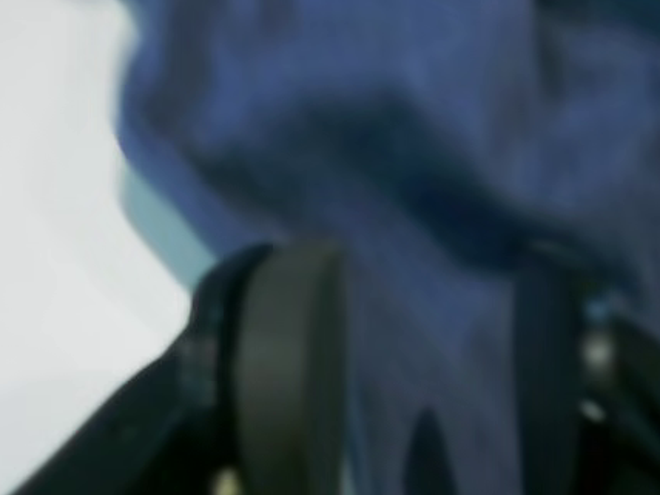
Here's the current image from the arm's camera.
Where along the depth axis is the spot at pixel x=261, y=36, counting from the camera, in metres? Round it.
0.16 metres from the camera.
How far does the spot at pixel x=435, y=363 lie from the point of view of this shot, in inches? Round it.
That's 6 inches.
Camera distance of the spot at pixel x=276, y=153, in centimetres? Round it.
Looks like 15 centimetres.
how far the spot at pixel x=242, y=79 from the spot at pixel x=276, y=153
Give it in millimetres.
Around 14 millimetres.
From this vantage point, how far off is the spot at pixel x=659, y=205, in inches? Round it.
Somewhere near 6 inches.
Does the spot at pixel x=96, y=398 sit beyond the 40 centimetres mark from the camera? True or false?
false
